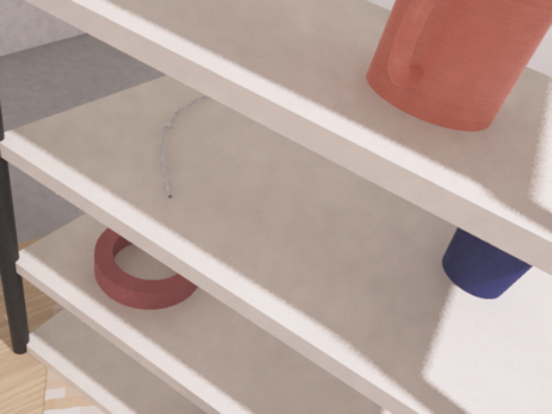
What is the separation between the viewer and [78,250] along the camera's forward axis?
482 mm

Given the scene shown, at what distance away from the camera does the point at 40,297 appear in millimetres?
606

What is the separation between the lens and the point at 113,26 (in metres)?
0.257

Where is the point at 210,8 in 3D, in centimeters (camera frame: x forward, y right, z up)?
(31.2, -4.4, 13.3)

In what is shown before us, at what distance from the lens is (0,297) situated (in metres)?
0.591

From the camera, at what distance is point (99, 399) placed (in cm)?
50.9

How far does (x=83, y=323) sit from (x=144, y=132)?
28.2 centimetres

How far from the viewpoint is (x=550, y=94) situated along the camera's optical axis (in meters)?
0.358

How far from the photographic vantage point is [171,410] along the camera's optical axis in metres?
0.519

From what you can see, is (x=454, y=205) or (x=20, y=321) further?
(x=20, y=321)

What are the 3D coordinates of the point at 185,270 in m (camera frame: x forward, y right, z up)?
(0.324, -0.062, -0.044)

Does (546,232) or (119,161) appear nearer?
(546,232)

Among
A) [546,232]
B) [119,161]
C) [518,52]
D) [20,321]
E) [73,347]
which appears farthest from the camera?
[73,347]

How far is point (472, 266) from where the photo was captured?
356 millimetres

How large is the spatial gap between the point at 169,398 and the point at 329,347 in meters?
0.308

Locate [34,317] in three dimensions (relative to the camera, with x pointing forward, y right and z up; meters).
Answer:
(0.582, -0.300, -0.138)

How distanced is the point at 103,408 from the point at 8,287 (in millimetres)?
165

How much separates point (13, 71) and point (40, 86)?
20.3 centimetres

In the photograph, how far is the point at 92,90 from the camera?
2.580 meters

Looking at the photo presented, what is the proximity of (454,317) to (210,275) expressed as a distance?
18.2 centimetres

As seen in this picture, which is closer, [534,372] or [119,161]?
[534,372]

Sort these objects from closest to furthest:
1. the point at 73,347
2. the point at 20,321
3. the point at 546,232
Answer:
the point at 546,232 → the point at 20,321 → the point at 73,347

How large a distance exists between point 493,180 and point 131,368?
0.468m
